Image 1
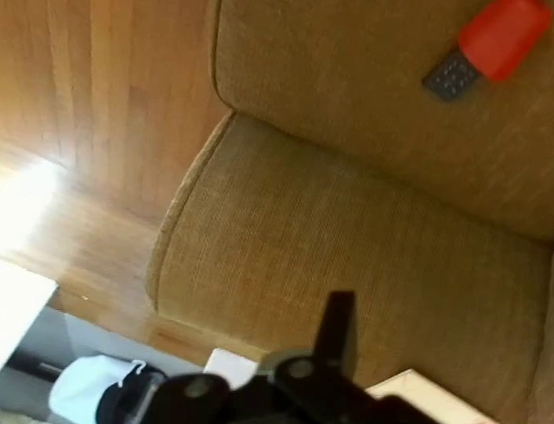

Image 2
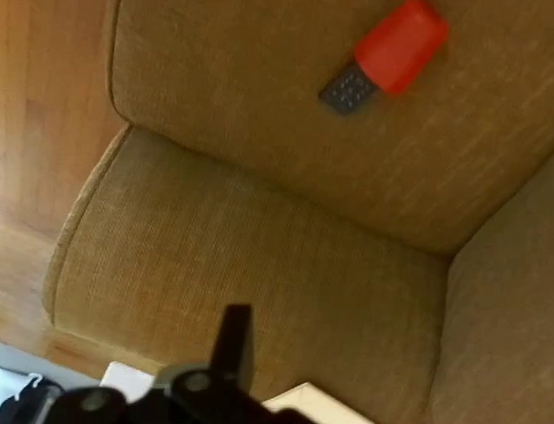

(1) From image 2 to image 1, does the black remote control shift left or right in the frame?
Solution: right
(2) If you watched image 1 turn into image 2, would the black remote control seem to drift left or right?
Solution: left
